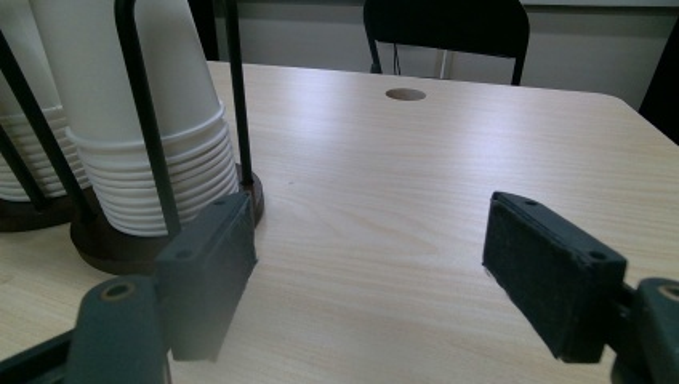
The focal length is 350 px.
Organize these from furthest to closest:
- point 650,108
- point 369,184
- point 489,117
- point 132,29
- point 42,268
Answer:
point 650,108
point 489,117
point 369,184
point 42,268
point 132,29

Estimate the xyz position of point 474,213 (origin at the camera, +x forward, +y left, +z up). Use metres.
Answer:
(0.221, -0.086, -0.014)

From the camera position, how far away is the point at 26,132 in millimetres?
192

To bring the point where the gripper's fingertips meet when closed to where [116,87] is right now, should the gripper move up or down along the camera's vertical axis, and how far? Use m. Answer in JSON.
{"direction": "up", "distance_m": 0.051}

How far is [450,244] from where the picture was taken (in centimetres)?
19.7

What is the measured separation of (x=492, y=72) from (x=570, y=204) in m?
1.343

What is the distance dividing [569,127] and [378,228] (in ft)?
0.845

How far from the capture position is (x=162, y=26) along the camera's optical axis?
0.149 meters

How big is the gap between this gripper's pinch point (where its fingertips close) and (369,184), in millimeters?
139

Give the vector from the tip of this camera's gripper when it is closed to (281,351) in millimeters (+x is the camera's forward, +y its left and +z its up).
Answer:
(30, 33, -59)

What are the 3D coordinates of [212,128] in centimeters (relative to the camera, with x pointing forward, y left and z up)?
(18.3, 6.7, 3.3)

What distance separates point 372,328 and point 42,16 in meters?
0.184

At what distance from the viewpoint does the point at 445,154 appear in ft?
0.954

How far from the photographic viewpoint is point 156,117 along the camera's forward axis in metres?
0.158

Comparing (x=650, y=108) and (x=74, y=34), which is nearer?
(x=74, y=34)

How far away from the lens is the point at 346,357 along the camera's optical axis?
0.140m

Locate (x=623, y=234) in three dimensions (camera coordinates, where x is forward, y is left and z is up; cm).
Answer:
(20.4, -16.8, -2.5)

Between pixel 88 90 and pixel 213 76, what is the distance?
0.382 meters

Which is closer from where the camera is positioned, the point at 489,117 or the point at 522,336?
the point at 522,336

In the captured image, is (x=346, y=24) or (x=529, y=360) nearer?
(x=529, y=360)

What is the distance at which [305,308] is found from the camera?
16.0cm

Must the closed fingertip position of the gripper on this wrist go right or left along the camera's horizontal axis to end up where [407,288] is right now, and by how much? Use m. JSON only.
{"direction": "right", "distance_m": 0.025}

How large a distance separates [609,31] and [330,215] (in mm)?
1491

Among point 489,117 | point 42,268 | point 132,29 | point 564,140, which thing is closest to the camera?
point 132,29

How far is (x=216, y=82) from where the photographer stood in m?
0.469

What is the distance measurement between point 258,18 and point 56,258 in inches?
63.30

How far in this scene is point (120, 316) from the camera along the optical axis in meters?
0.056
